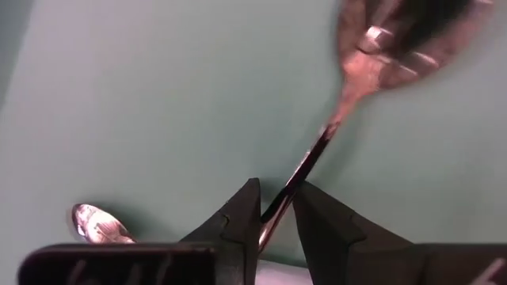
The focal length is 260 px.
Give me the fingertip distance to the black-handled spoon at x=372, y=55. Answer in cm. The straight-line distance between the gripper tips and the black-handled spoon at x=372, y=55 is 6.2 cm.
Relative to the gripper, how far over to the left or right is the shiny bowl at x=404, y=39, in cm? Centering the tool tip on the shiny bowl at x=404, y=39 calls for a sideways translation of 3.4 cm right.
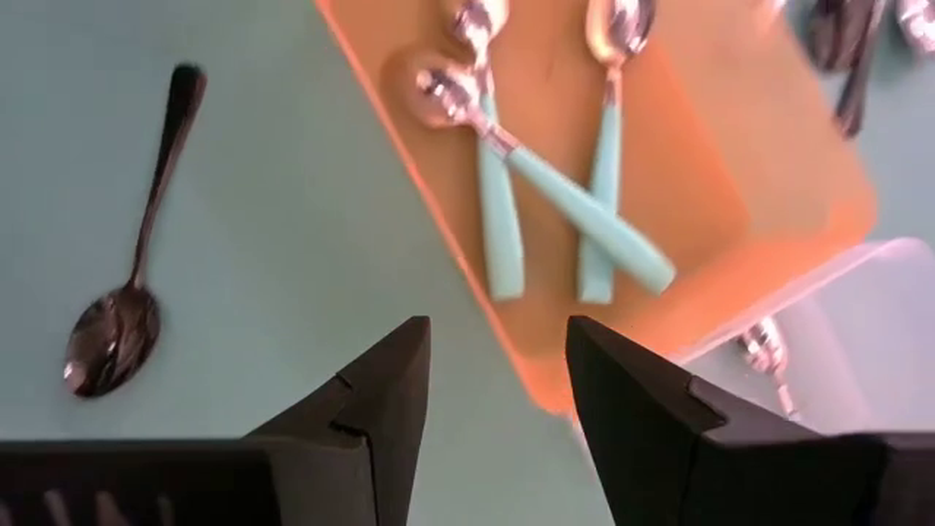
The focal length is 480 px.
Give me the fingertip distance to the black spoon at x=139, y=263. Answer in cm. The straight-line distance between the gripper tips and the black spoon at x=139, y=263 is 22.6 cm.
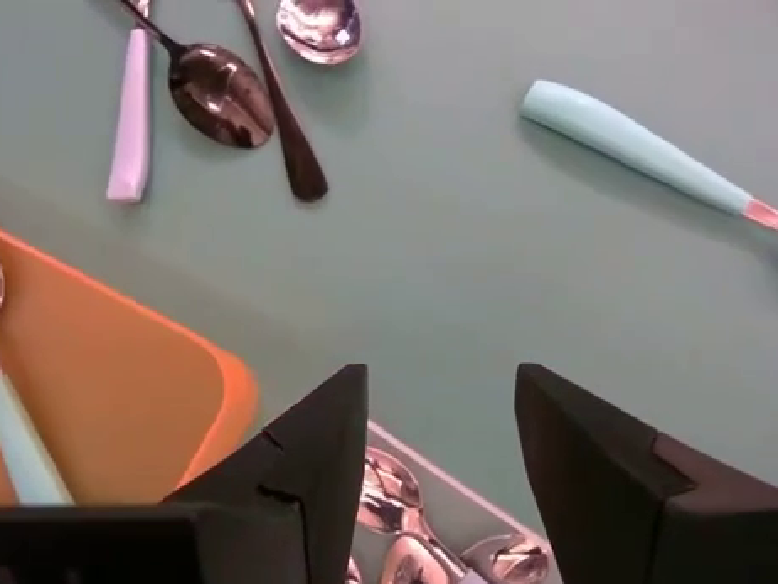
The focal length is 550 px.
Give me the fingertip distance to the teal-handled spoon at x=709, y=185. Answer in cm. The straight-line distance between the gripper tips and the teal-handled spoon at x=709, y=185 is 20.0 cm.
